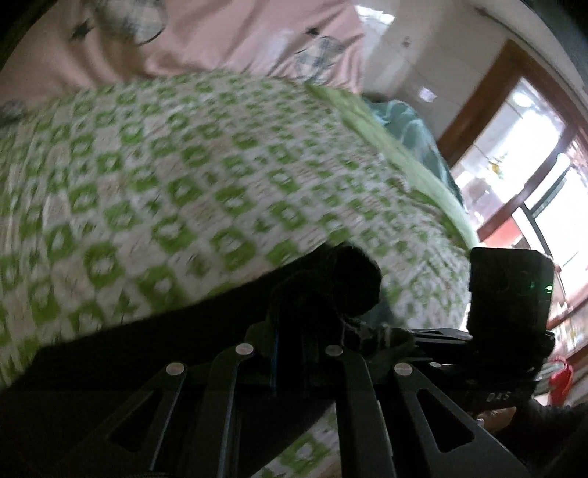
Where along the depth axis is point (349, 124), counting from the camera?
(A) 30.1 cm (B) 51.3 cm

B

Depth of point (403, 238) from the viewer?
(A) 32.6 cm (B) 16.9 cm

A

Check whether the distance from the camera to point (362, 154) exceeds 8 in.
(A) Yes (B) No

A

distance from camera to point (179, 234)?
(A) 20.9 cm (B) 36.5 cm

A

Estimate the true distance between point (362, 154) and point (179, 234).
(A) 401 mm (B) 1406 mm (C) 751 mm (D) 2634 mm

A

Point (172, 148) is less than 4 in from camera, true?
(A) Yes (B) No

B

